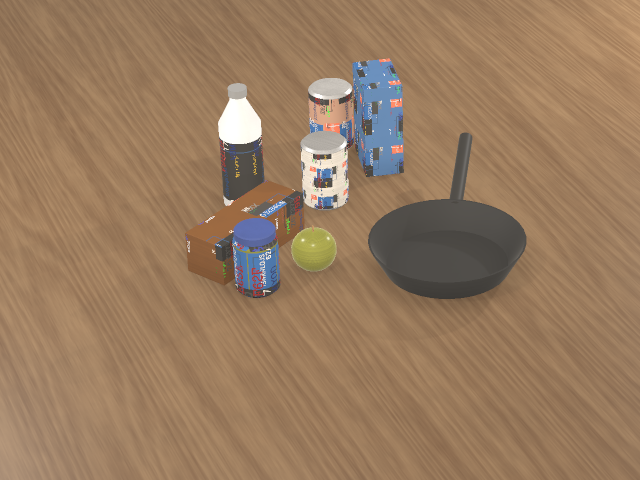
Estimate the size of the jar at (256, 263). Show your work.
Physical size ~ 11.8 cm
Edge pixels: (253, 218), (259, 297)
Size in pixels = sqrt((259 - 253)**2 + (297 - 218)**2) = 79 px
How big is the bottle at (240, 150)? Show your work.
Physical size ~ 18.1 cm
Edge pixels: (236, 83), (244, 193)
Size in pixels = sqrt((244 - 236)**2 + (193 - 83)**2) = 110 px
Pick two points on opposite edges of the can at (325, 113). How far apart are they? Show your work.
Physical size ~ 7.4 cm
Edge pixels: (309, 114), (352, 113)
Size in pixels = sqrt((352 - 309)**2 + (114 - 113)**2) = 43 px
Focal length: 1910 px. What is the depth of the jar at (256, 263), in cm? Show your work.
Distance = focal length * physical size / size in pixels = 1910 * 11.8 / 79 = 285.3 cm
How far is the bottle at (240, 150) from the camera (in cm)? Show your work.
Distance = focal length * physical size / size in pixels = 1910 * 18.1 / 110 = 314.3 cm
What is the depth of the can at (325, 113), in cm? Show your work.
Distance = focal length * physical size / size in pixels = 1910 * 7.4 / 43 = 328.7 cm
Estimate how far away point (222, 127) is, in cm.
301.1
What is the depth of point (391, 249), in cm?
294.9
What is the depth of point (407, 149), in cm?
322.7
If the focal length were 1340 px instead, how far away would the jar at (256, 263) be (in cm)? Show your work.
Distance = focal length * physical size / size in pixels = 1340 * 11.8 / 79 = 200.2 cm
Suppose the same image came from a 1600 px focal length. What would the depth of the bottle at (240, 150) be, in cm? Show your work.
Distance = focal length * physical size / size in pixels = 1600 * 18.1 / 110 = 263.3 cm
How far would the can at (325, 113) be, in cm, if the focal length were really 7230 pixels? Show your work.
Distance = focal length * physical size / size in pixels = 7230 * 7.4 / 43 = 1244.2 cm
